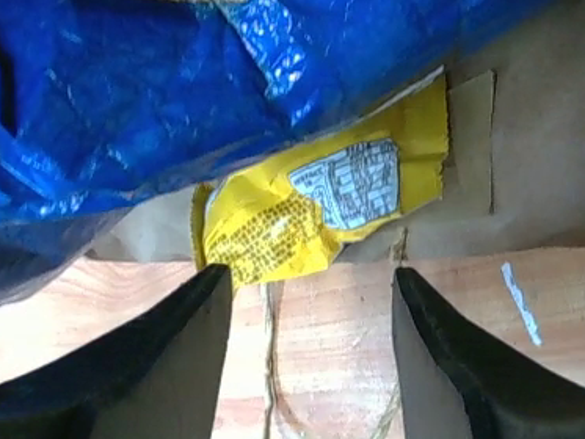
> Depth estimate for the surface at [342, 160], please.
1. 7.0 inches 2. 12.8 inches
1. 7.0 inches
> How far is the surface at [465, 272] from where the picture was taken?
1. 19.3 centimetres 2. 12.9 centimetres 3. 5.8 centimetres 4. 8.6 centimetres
1. 19.3 centimetres
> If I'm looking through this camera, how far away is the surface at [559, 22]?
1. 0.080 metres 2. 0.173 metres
2. 0.173 metres
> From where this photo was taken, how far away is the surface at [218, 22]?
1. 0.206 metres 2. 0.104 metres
2. 0.104 metres
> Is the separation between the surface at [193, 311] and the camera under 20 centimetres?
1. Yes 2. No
1. Yes
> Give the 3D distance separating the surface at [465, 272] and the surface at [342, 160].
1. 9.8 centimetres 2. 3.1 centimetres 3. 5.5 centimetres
3. 5.5 centimetres
